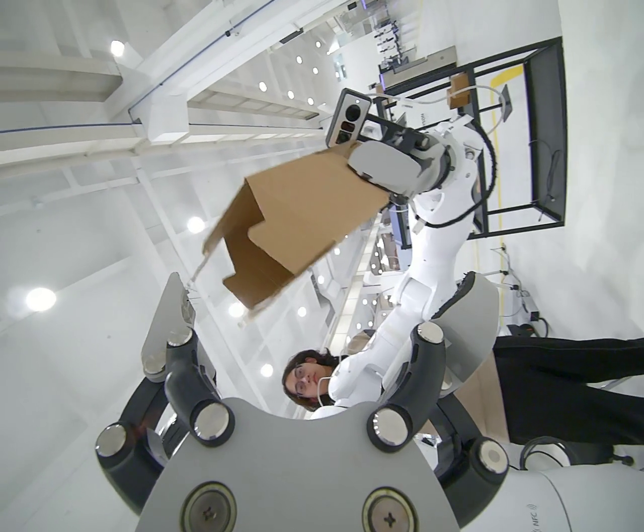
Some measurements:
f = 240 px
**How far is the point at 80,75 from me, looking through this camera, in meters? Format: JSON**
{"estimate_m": 2.19}

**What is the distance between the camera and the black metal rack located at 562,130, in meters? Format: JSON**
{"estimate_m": 1.08}

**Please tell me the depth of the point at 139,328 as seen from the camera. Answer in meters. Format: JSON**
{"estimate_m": 2.69}

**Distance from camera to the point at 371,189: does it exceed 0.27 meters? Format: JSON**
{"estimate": false}

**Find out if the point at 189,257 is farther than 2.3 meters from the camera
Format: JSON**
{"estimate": true}

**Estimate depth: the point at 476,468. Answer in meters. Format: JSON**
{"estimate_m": 0.06}

